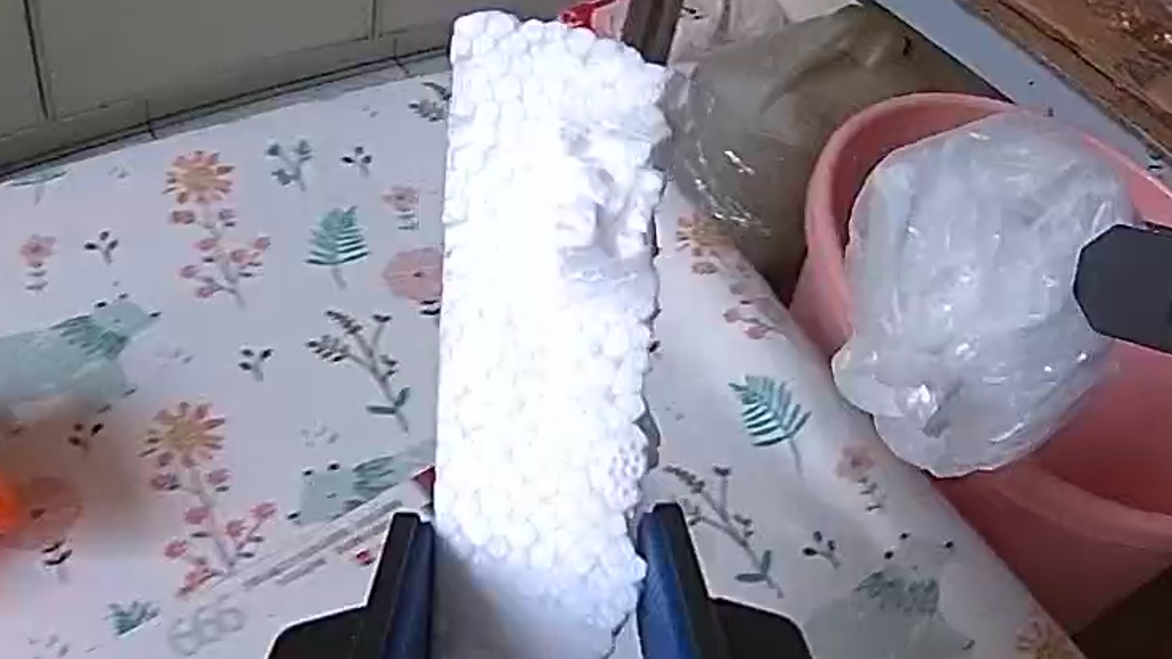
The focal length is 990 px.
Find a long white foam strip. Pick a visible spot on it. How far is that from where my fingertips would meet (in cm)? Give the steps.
Where the fingertips would meet: pixel (539, 552), depth ≈ 13.1 cm
Long white foam strip: pixel (551, 187), depth ≈ 12.4 cm
Ahead = object depth - fingertip depth = 12.4 - 13.1 = -0.7 cm
Right of the fingertips ≈ 0.2 cm
Down from the fingertips ≈ -4.9 cm
Straight-line distance = √(ahead² + right² + down²) = √((-0.7)² + 0.2² + (-4.9)²) = 5.0 cm
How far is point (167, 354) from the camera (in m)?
0.26
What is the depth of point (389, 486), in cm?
24.2
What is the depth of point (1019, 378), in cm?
15.9
